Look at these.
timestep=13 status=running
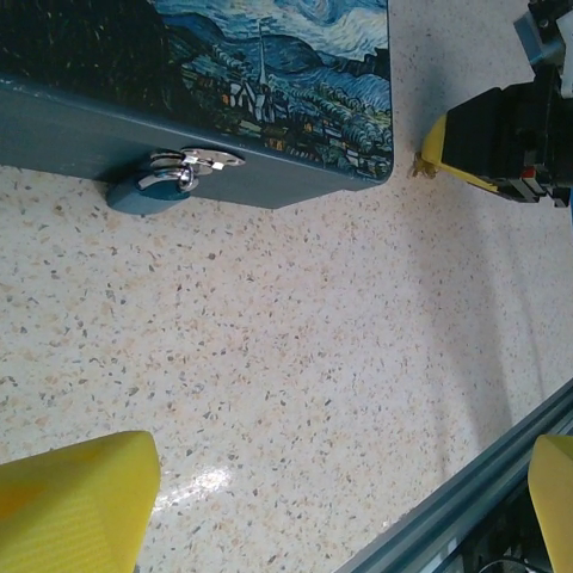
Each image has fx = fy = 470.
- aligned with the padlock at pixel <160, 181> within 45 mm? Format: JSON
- {"answer": false}
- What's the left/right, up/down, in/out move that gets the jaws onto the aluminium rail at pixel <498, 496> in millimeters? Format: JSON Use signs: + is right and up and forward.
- {"right_mm": 140, "up_mm": -285, "forward_mm": 219}
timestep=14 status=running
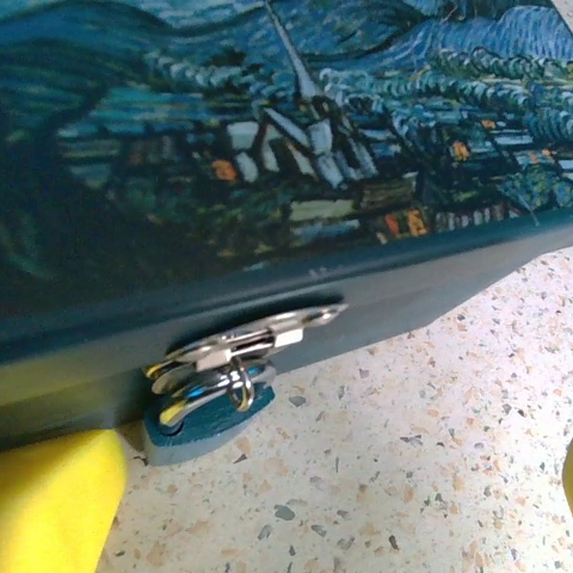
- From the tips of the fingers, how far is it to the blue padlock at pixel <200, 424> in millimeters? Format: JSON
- {"answer_mm": 29}
